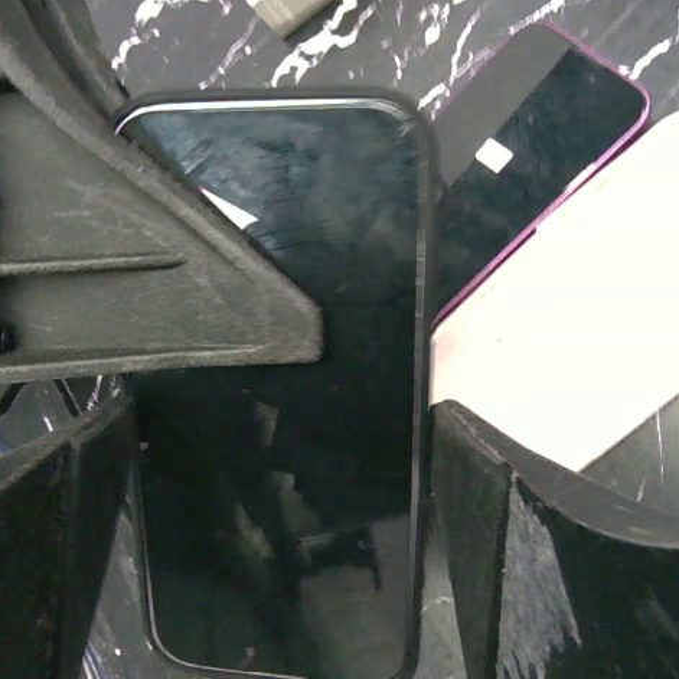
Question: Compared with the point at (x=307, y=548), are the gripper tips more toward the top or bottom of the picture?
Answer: The gripper tips are closer to the top edge than the point at (x=307, y=548).

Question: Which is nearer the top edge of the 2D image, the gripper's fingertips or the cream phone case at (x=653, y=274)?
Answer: The cream phone case at (x=653, y=274) is nearer the top of the 2D image than the gripper's fingertips.

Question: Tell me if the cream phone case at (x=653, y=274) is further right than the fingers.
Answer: yep

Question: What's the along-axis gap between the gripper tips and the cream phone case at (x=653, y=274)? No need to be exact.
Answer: It's 8 centimetres.

